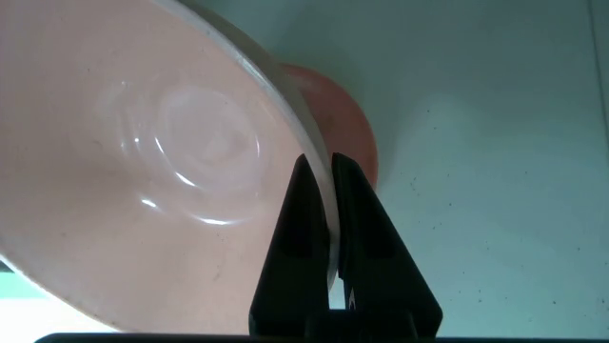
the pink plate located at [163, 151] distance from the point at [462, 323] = 8.1 inches
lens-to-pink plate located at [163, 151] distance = 6.6 inches
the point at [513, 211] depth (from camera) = 8.3 inches
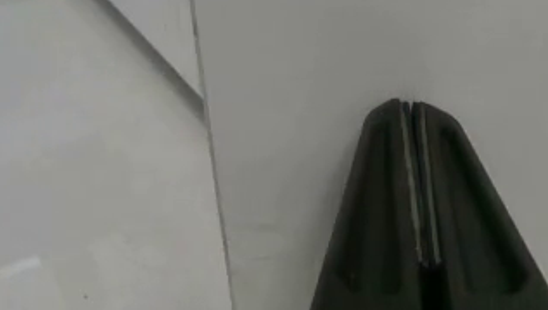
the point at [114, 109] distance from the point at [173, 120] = 6.0 inches
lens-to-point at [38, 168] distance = 50.9 inches
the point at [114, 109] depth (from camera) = 58.0 inches
